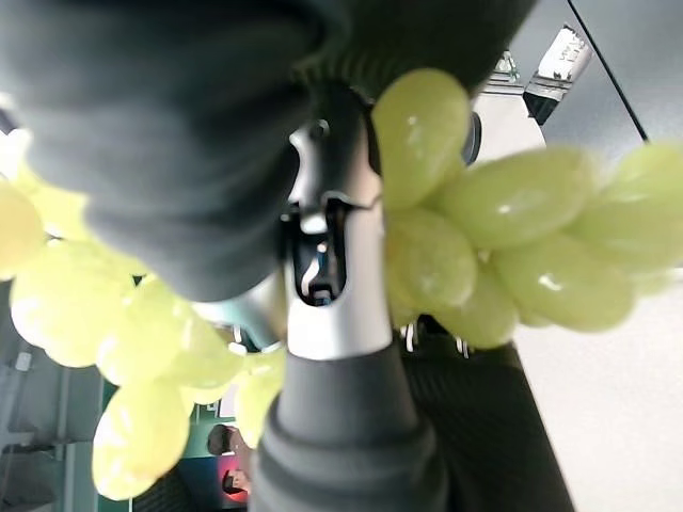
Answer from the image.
[request] Say the depth of the spot at pixel 173,302. Report lengths in cm.
[reply] 9.5 cm or so.
[request] depth of the spot at pixel 77,333
Report lengths in cm.
[reply] Looks like 9.6 cm.
[request] depth of the spot at pixel 456,156
Report lengths in cm.
[reply] 8.9 cm.
[request] Quick one: depth of the spot at pixel 142,383 (cm)?
[reply] Looks like 10.1 cm.
[request] From the camera, how far is the spot at pixel 130,306 (cm)?
[reply] Maybe 9.7 cm.
[request] What is the distance between the camera and the spot at pixel 491,301 (cm)?
[reply] The camera is 9.3 cm from the spot at pixel 491,301.
